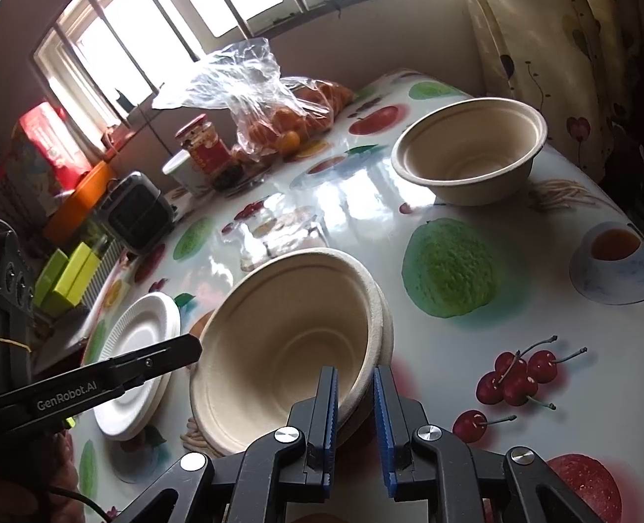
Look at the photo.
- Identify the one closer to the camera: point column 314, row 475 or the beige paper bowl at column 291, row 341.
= point column 314, row 475
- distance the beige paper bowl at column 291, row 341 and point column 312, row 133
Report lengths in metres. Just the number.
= 0.367
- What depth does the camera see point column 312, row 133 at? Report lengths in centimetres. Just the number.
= 46.1
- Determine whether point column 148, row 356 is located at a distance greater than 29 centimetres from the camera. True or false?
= false
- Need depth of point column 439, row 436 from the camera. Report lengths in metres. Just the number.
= 0.069
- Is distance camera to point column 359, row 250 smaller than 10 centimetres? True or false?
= false
